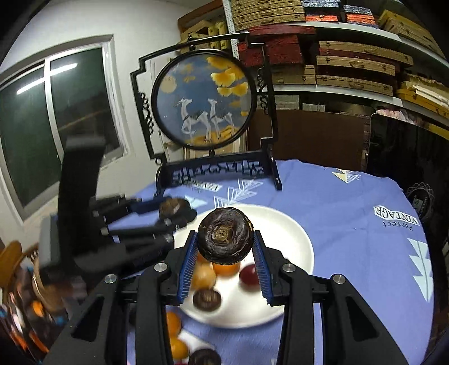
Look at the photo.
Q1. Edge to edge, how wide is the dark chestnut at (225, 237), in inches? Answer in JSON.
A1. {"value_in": 1.5}

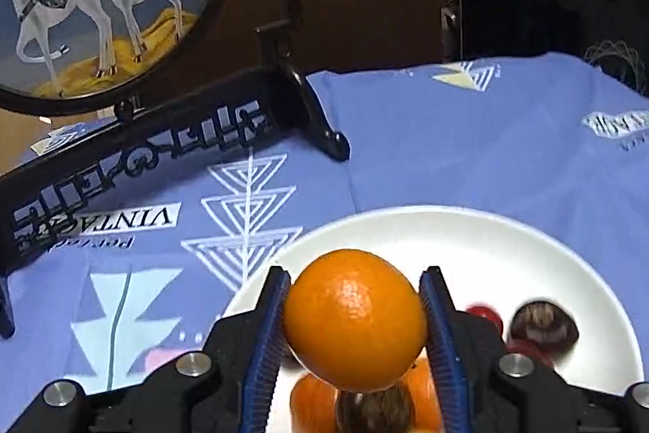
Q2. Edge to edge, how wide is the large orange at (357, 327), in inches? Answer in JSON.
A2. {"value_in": 1.3}

